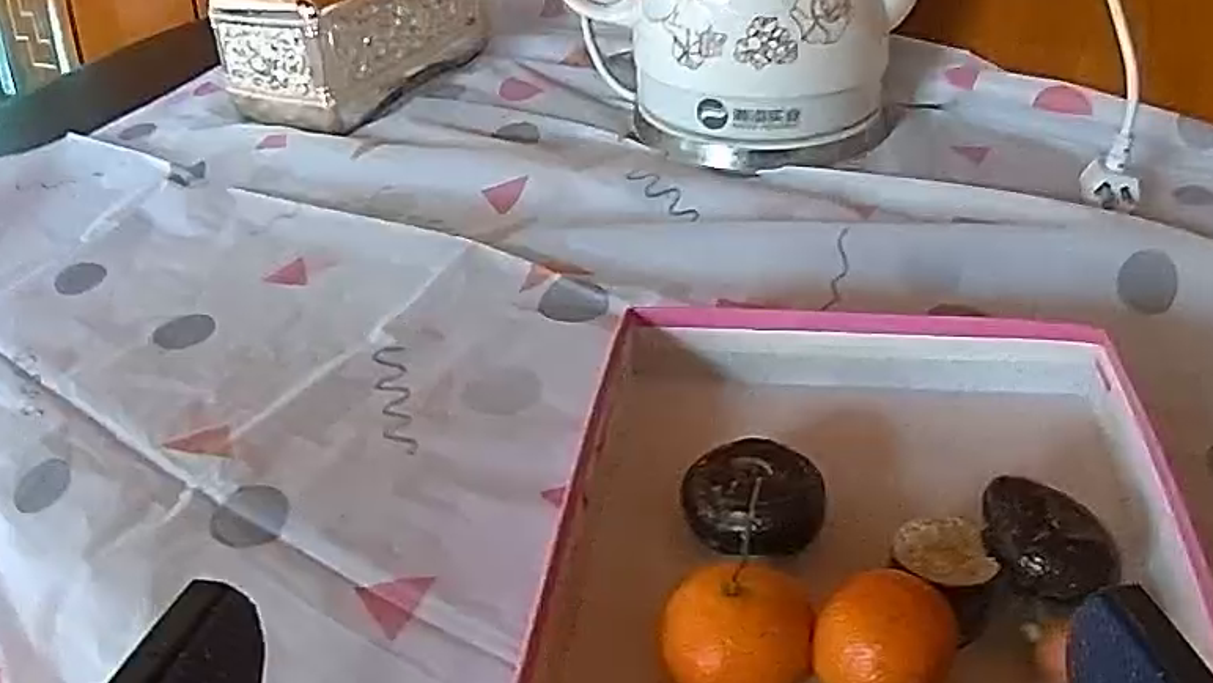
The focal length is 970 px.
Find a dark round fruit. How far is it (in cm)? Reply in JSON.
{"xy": [752, 496], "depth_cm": 28.6}
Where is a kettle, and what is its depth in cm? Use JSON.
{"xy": [762, 5], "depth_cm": 48.8}
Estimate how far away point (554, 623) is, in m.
0.254
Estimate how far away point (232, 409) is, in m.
0.365
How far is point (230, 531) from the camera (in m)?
0.306
